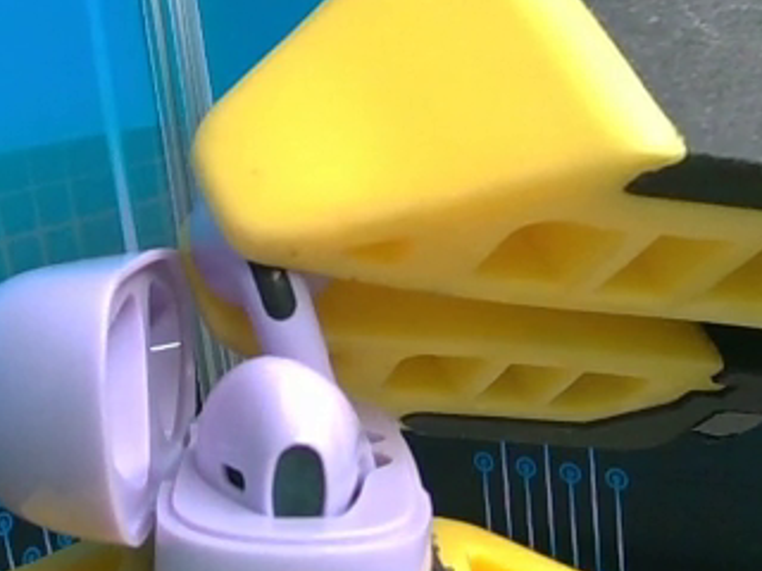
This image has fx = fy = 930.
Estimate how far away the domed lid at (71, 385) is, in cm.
6.8
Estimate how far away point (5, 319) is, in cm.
6.8
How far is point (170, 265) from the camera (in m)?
0.086
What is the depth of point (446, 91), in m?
0.075
